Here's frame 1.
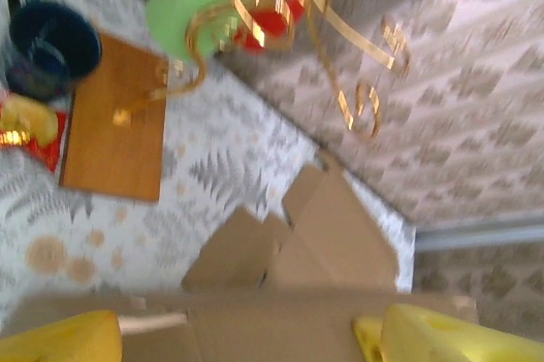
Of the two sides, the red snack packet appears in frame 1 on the left.
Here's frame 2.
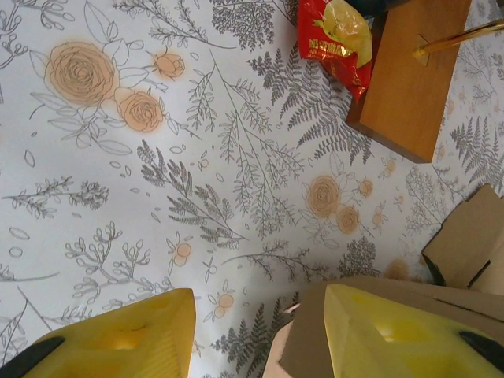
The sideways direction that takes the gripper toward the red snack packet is right.
